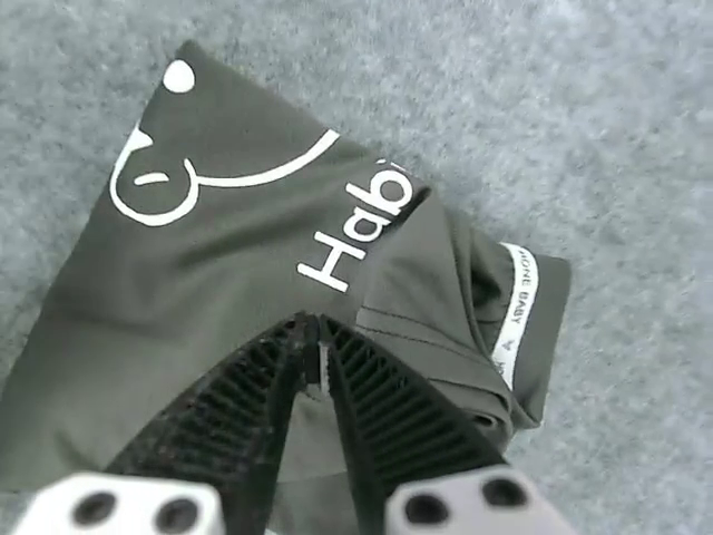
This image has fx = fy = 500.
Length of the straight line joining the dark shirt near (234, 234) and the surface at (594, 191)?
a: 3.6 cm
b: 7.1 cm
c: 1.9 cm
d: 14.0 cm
d
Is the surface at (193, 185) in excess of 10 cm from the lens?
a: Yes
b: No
a
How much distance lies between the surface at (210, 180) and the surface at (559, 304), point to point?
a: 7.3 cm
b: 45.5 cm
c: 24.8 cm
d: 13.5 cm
d
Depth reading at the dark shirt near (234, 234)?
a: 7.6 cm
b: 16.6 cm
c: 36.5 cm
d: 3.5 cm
b
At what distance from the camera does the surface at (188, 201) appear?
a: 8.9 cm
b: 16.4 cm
b
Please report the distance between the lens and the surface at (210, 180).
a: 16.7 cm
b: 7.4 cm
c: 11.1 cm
a
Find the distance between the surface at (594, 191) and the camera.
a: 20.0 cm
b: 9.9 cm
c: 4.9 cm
a
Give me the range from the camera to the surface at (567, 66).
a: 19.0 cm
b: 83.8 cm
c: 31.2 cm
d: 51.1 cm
a
